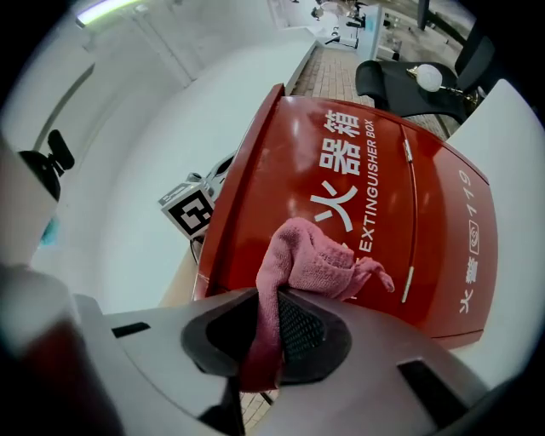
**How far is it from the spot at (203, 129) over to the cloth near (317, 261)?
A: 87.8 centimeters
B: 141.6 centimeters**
A

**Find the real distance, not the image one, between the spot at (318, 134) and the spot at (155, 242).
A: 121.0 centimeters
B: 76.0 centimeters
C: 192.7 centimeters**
B

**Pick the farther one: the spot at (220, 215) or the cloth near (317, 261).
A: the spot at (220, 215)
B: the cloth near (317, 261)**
A

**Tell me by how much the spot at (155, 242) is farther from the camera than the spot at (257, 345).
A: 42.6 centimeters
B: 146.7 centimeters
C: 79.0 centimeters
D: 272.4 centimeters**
A

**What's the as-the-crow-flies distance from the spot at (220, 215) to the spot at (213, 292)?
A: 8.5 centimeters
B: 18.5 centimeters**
A

